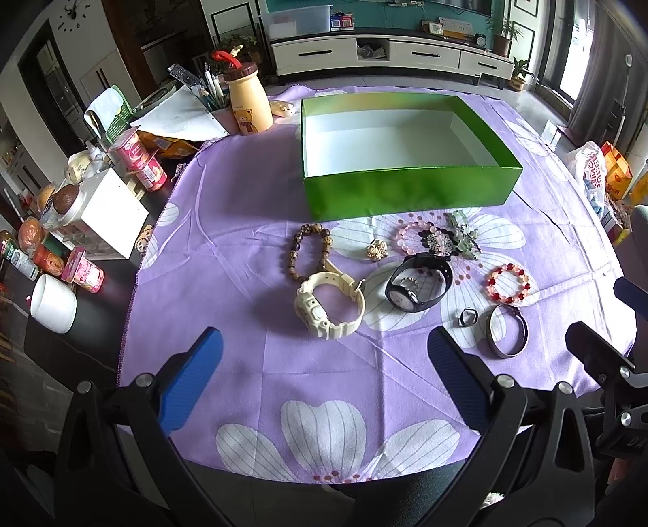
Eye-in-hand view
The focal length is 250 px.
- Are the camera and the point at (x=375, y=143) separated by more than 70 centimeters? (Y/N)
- N
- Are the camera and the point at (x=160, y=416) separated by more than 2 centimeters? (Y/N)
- Y
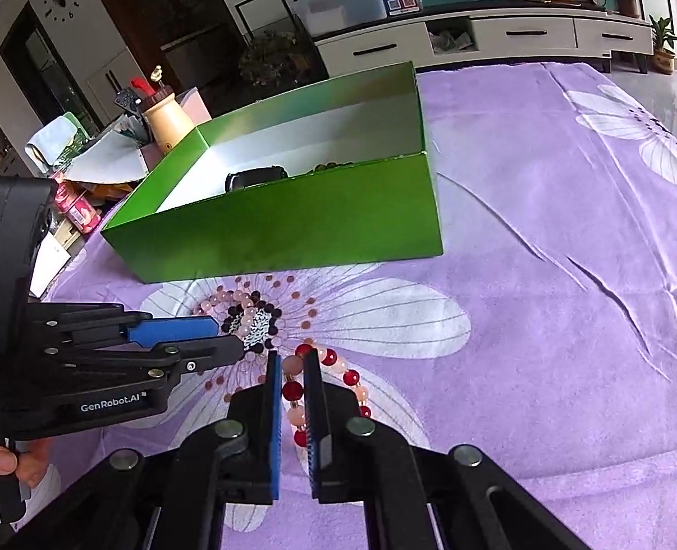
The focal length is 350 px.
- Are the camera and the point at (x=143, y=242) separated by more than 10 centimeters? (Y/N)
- Y
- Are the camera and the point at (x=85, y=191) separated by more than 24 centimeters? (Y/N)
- Y
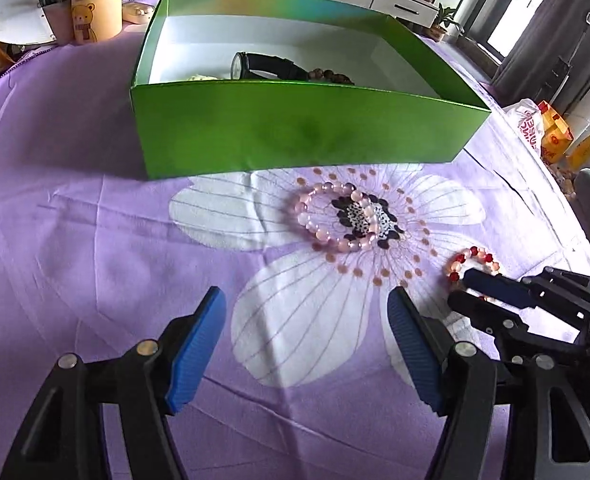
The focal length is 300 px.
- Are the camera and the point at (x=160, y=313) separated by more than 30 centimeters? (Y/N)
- N
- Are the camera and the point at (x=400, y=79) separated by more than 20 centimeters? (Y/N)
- Y
